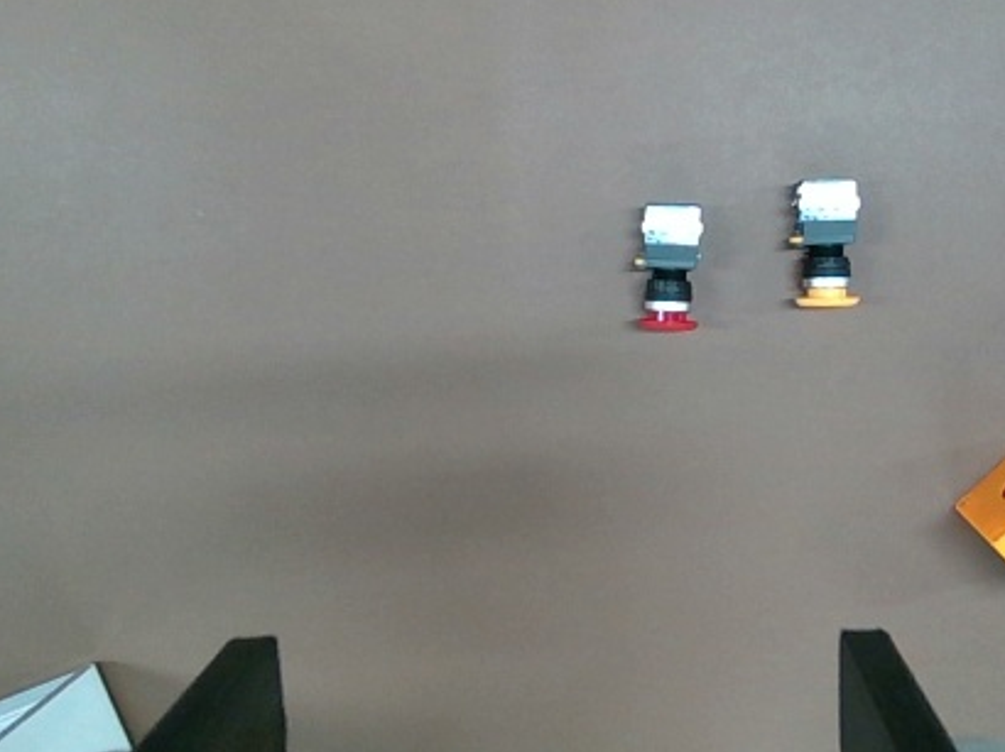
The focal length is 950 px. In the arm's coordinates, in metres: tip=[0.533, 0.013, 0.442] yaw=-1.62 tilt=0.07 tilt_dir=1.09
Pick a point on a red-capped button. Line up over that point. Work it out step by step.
Red-capped button: pixel (670, 263)
Going straight down, the gripper lands at: (643, 337)
Error right in the picture ≈ 0.018 m
Error up in the picture ≈ 0.049 m
Picture right, in the arm's axes = (cos(yaw), sin(yaw)) = (cos(-1.62), sin(-1.62)) = (-0.049, -0.999)
Picture up, in the arm's axes = (-sin(yaw), cos(yaw)) = (0.999, -0.049)
Move = error right · picture right + error up · picture up = 0.018 · (-0.049, -0.999) + 0.049 · (0.999, -0.049) = (0.048, -0.020) m
New position = tip + move = (0.533, 0.013) + (0.048, -0.020) = (0.581, -0.007) m
Length of the move = √(0.048² + (-0.020)²) = 0.052 m
Lined up before moving (within 0.02 m)? 0.052 ≥ 0.02, so no
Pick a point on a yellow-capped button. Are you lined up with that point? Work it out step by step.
Yellow-capped button: pixel (827, 238)
Going straight down, the gripper lands at: (643, 337)
Error right in the picture ≈ 0.111 m
Error up in the picture ≈ 0.062 m
Picture right, in the arm's axes = (cos(yaw), sin(yaw)) = (cos(-1.62), sin(-1.62)) = (-0.049, -0.999)
Picture up, in the arm's axes = (-sin(yaw), cos(yaw)) = (0.999, -0.049)
Move = error right · picture right + error up · picture up = 0.111 · (-0.049, -0.999) + 0.062 · (0.999, -0.049) = (0.056, -0.114) m
New position = tip + move = (0.533, 0.013) + (0.056, -0.114) = (0.589, -0.101) m
Length of the move = √(0.056² + (-0.114)²) = 0.127 m
Lined up (within 0.02 m)? 0.127 ≥ 0.02, so no
